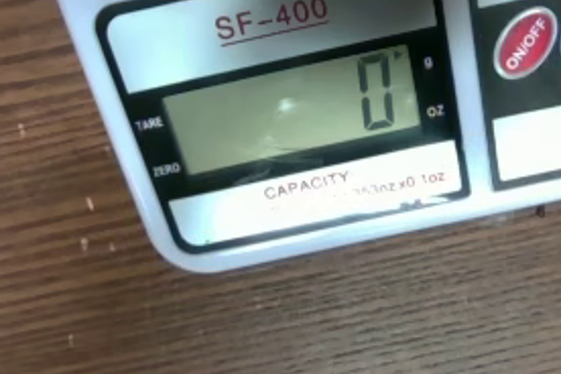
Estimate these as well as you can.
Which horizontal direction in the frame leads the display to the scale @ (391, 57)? right
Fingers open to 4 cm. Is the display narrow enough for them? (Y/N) Y
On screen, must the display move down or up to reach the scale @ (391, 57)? up
